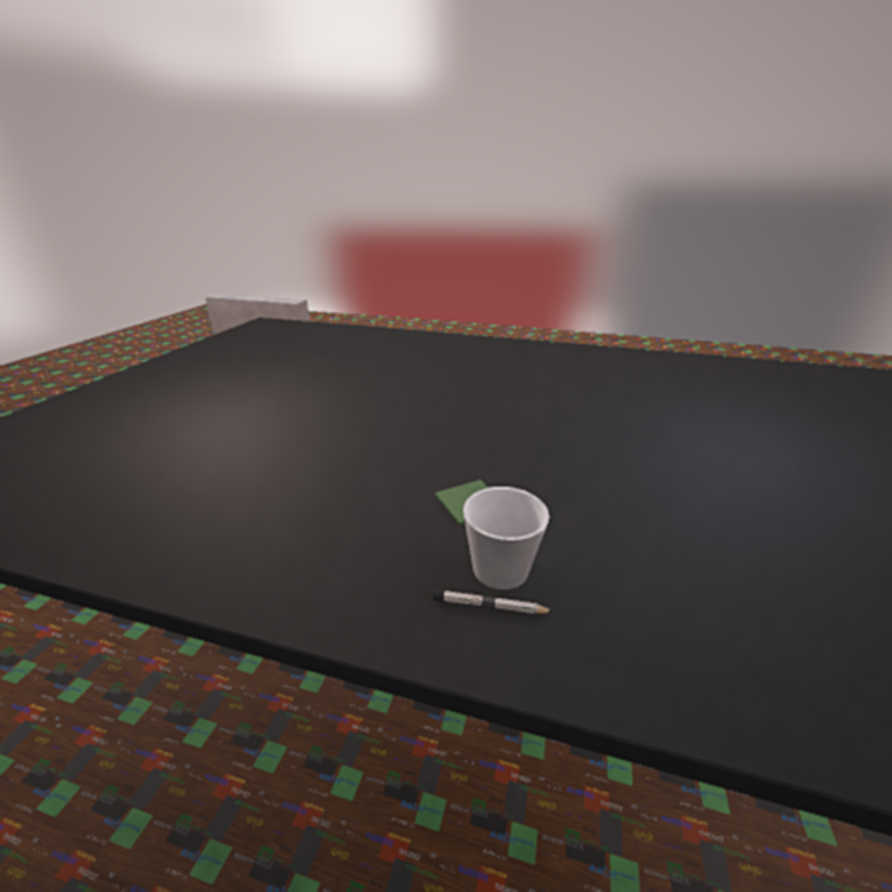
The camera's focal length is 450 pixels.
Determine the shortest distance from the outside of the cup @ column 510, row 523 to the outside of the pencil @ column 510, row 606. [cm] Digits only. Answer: 2
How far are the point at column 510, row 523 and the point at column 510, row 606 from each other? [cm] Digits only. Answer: 10
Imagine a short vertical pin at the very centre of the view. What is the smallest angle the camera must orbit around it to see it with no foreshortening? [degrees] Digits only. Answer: 30
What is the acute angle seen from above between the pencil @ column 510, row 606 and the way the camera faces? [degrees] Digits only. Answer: 80
